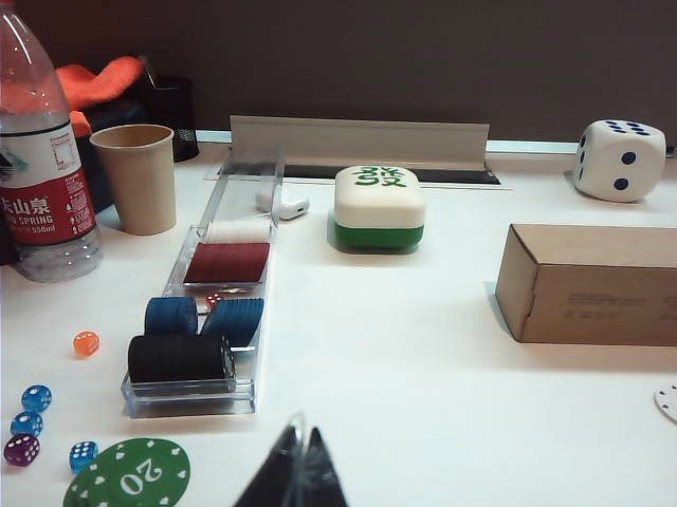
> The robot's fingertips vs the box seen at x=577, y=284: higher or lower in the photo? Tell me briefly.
In the photo, the robot's fingertips appear lower than the box seen at x=577, y=284.
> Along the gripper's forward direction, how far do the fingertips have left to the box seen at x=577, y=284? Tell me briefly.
Close to 21.3 cm.
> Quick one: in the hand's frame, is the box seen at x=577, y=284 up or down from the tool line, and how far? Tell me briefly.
Move 9.7 cm down.
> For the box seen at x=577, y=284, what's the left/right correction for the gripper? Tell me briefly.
16.3 cm to the right, approximately.
